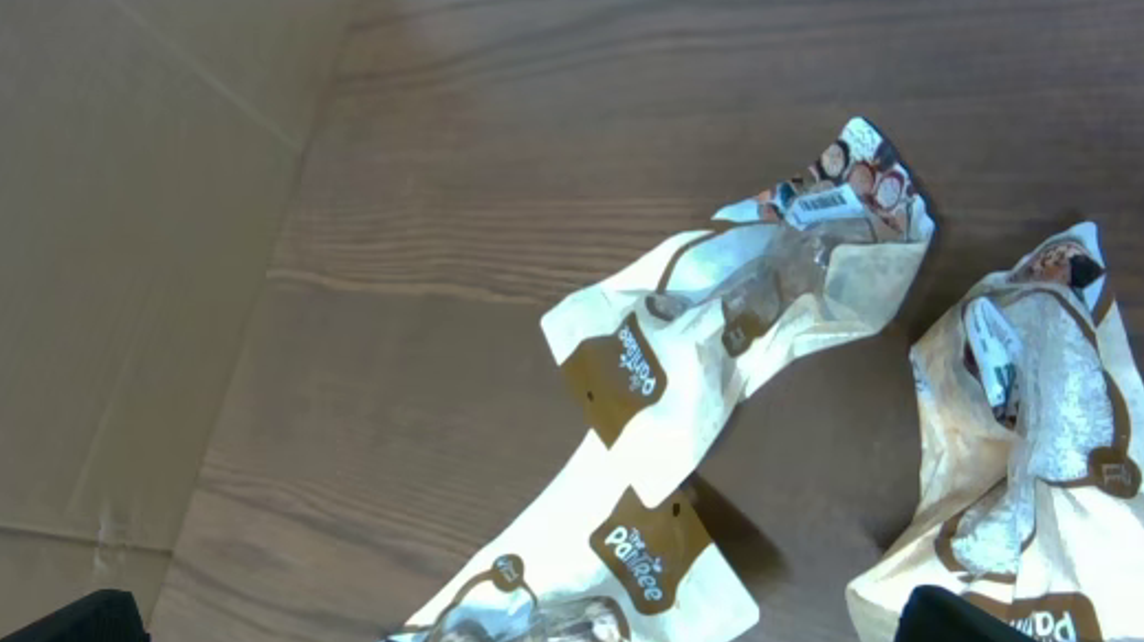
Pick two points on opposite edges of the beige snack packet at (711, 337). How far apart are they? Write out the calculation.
Real size ≈ 20.8 cm
Edge pixels: (588, 415), (926, 204)
Size in pixels = √((926 - 588)² + (415 - 204)²) = 398 px
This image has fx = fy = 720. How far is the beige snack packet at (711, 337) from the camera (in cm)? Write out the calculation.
Distance = focal length × real size / size in pixels = 720 × 20.8 / 398 = 37.6 cm
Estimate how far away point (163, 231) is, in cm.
57.7
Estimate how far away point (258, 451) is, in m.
0.593
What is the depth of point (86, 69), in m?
0.518
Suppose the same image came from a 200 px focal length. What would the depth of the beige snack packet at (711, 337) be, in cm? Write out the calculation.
Distance = focal length × real size / size in pixels = 200 × 20.8 / 398 = 10.5 cm
